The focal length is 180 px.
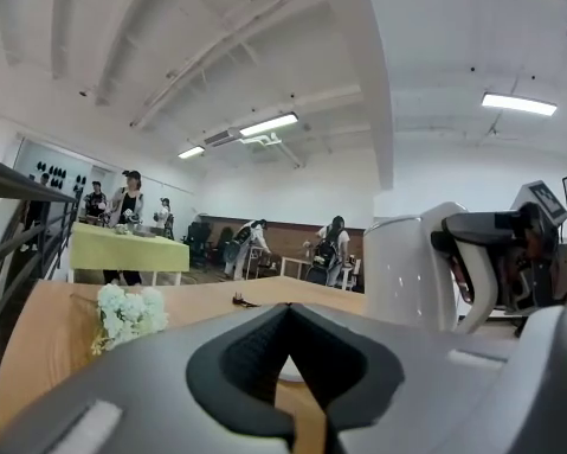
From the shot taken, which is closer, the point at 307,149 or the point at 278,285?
the point at 278,285

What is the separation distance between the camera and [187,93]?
9.844 feet

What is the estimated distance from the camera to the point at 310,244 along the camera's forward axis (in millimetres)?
3986

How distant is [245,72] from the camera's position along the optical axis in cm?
244.7

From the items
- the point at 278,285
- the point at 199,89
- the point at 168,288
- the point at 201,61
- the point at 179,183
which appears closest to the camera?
the point at 168,288

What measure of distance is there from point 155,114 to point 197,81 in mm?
2054

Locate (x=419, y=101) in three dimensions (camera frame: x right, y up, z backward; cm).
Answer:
(227.7, 210.0, -212.7)

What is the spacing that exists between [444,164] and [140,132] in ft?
26.620

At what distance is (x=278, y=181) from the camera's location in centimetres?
477.4

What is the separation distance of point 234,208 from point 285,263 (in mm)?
2415

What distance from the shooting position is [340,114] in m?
2.972

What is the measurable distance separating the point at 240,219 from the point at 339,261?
341.9cm

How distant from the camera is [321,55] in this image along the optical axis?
1931 millimetres

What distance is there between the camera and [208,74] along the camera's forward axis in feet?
8.195

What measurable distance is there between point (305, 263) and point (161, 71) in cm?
494.3

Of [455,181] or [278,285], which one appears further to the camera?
[455,181]

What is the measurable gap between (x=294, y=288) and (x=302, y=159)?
4.134 meters

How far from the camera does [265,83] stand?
103.96 inches

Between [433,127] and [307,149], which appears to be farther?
[307,149]

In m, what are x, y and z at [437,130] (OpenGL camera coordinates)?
(2.962, 1.833, -2.489)

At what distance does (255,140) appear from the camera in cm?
338.5

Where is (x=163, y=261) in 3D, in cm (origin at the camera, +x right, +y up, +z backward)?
(-136.5, -40.2, -183.2)

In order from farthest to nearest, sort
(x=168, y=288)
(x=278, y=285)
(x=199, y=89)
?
(x=199, y=89) > (x=278, y=285) > (x=168, y=288)
